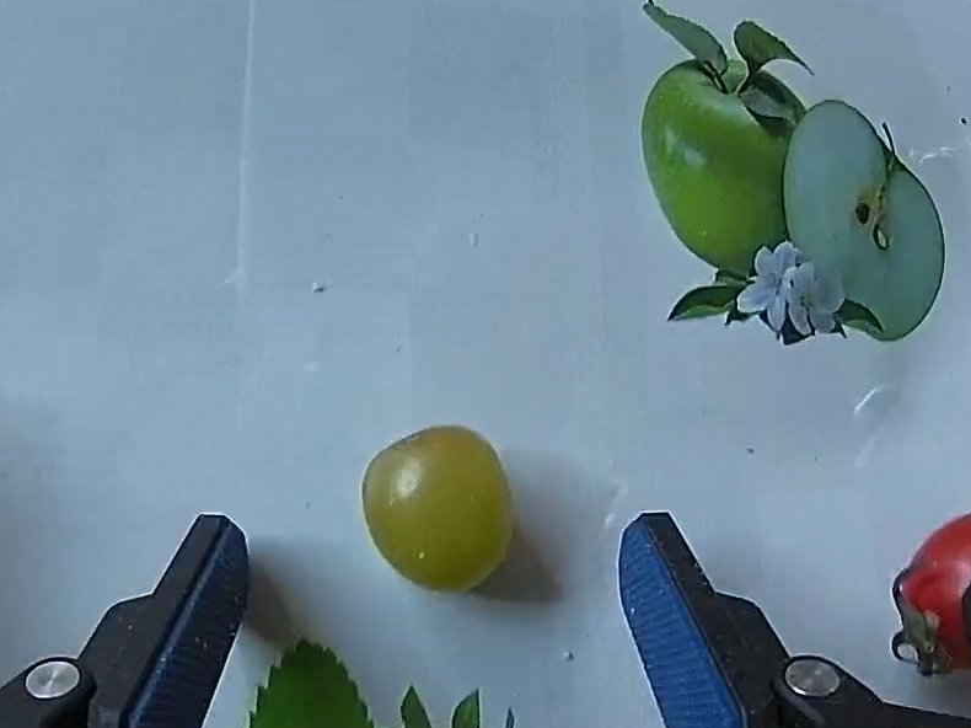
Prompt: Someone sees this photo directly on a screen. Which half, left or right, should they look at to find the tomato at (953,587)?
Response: right

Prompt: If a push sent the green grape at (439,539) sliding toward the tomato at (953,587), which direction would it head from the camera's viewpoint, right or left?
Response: right

